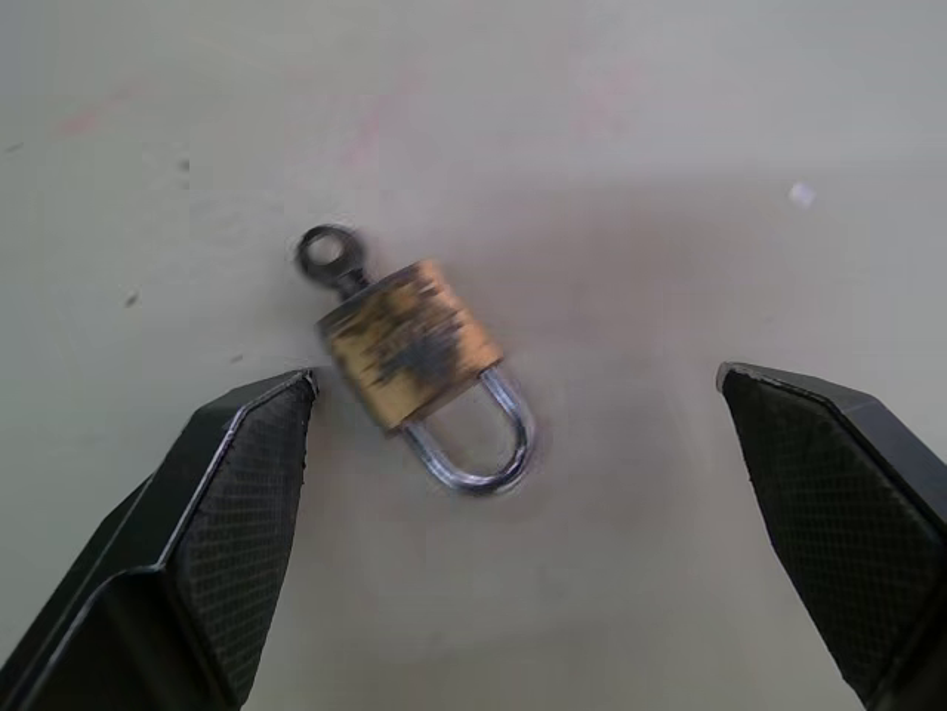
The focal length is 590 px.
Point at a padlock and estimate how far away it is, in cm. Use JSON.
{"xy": [403, 339], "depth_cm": 10.1}
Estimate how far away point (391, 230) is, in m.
0.118
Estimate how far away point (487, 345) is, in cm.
10.4
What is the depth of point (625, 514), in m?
0.105
